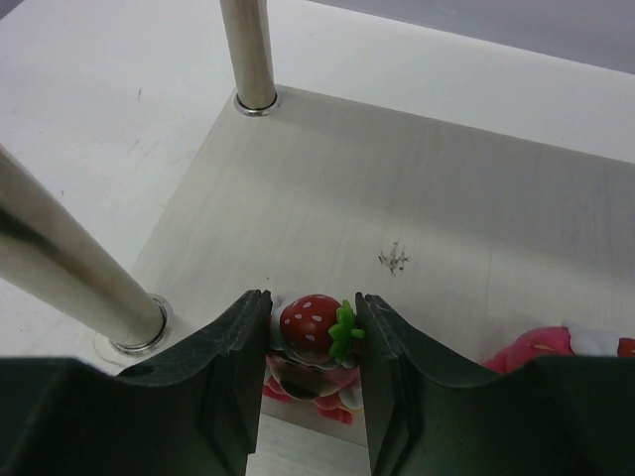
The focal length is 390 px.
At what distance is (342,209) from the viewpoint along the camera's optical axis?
0.719ft

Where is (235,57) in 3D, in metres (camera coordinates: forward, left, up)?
(0.223, 0.046, 0.103)

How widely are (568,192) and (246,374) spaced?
0.724 feet

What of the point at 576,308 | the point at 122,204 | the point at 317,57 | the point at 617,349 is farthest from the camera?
the point at 317,57

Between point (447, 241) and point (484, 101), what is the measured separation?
0.209m

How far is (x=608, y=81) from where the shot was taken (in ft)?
1.218

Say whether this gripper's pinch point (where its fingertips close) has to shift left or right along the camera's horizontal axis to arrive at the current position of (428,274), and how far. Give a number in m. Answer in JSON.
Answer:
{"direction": "right", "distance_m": 0.061}

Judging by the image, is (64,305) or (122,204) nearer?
(64,305)

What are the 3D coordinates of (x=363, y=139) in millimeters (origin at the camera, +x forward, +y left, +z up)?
(244, -30, 61)

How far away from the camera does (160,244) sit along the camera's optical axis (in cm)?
20.6

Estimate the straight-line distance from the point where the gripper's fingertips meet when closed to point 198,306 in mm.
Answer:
70

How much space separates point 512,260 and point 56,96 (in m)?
0.393

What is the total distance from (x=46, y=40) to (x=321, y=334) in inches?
17.51

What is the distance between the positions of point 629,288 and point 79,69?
0.459 meters

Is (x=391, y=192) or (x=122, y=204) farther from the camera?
(x=122, y=204)

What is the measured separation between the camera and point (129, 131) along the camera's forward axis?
33.0 cm

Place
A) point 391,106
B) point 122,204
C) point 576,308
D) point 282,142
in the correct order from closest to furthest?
point 576,308 < point 282,142 < point 122,204 < point 391,106

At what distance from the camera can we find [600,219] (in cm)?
22.0

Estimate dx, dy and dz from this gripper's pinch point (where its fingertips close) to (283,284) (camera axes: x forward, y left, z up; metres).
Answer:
(0.048, 0.013, -0.005)

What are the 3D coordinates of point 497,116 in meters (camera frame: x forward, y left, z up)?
(0.346, -0.162, 0.107)

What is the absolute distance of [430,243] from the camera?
21.0cm

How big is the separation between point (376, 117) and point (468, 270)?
0.115 m

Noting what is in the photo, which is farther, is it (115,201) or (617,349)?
(115,201)

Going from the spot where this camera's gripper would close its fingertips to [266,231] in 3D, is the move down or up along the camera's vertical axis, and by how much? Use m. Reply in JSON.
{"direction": "up", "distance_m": 0.022}

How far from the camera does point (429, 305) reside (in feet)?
0.633

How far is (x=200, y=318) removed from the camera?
0.614 ft

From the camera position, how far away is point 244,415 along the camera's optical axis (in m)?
0.093
